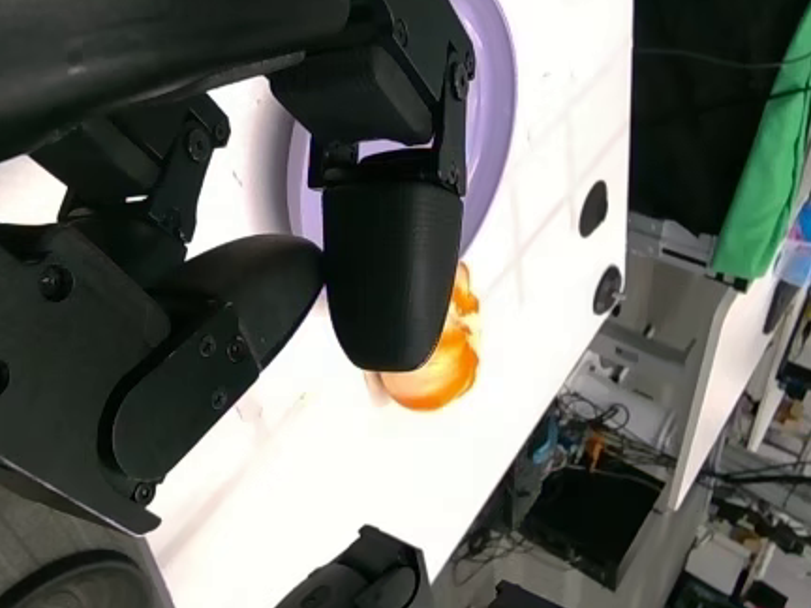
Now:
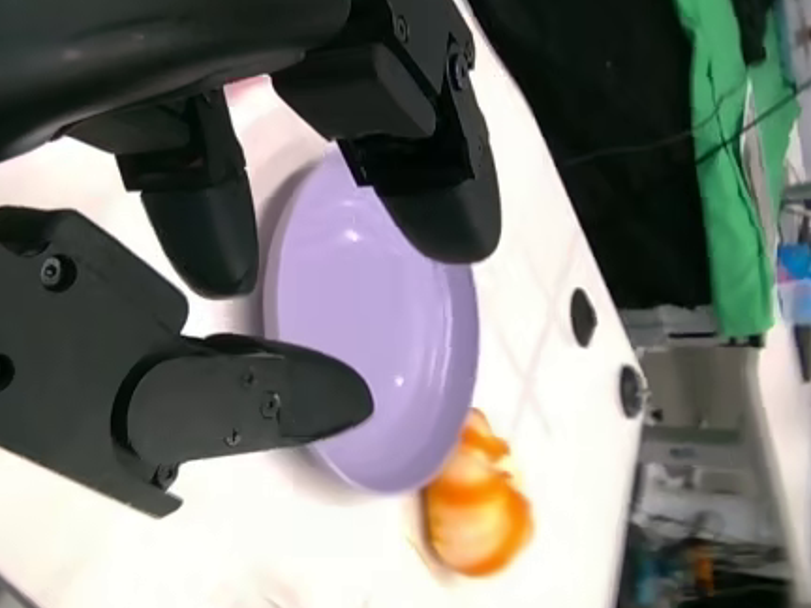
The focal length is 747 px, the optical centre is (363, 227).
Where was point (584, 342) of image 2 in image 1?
[586, 232]
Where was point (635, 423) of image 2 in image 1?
[600, 318]
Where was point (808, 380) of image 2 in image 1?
[767, 331]
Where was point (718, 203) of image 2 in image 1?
[770, 144]
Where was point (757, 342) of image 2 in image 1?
[741, 285]
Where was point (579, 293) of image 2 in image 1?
[600, 186]
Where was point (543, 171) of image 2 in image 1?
[619, 54]
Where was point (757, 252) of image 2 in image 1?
[784, 204]
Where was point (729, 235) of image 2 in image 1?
[766, 179]
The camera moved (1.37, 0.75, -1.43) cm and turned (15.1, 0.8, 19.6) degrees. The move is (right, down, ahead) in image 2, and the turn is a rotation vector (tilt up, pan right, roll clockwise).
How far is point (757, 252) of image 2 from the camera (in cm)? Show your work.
Same point in image 1: (784, 204)
Lens distortion: small
With the camera's turn undone = (784, 204) rotated by (-15.1, -0.8, -19.6) degrees = (773, 260)
Shift in x = 773 − 757 = 16 px
Pixels from centre = 773 − 363 = 410 px
Depth = (focal length × move right − pixels from centre × move ahead) / shift = (747 × 1.37 − 410 × (-1.43)) / 16 = (1023.39 − (-586.3)) / 16 = 1609.69 / 16 = 100.6 cm
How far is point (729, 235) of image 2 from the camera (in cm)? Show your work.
Same point in image 1: (766, 179)
Lens distortion: small
With the camera's turn undone = (766, 179) rotated by (-15.1, -0.8, -19.6) degrees = (745, 243)
Shift in x = 745 − 729 = 16 px
Pixels from centre = 745 − 363 = 382 px
Depth = (focal length × move right − pixels from centre × move ahead) / shift = (747 × 1.37 − 382 × (-1.43)) / 16 = (1023.39 − (-546.26)) / 16 = 1569.65 / 16 = 98.1 cm
